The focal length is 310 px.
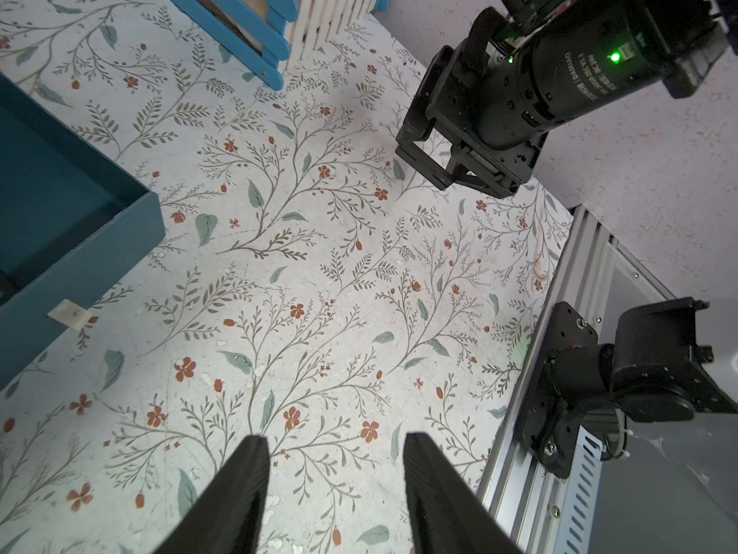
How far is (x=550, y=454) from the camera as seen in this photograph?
0.351 meters

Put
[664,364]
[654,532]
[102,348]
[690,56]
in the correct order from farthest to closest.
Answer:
[654,532]
[664,364]
[102,348]
[690,56]

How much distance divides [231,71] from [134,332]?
0.980 feet

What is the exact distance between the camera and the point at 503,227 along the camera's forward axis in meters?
0.473

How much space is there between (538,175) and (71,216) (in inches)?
26.38

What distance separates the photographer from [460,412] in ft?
1.105

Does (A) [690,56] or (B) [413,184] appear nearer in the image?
(A) [690,56]

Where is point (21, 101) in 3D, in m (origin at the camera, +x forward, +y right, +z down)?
(0.217, -0.271, -0.129)

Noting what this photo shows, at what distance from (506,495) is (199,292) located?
1.160ft

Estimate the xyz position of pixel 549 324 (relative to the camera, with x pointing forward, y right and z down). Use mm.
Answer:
(434, 238, 60)

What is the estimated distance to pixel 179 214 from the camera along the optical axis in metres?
0.276

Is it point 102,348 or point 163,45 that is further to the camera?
point 163,45

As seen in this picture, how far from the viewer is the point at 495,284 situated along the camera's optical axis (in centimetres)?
42.5

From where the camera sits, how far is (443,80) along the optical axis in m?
0.258

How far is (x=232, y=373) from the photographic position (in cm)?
25.3

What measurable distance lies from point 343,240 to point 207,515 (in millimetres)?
298

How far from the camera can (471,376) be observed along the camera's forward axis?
1.180 ft

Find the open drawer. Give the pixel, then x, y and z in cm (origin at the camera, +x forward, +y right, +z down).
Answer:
(43, 307), at (18.3, -21.0, 1.9)
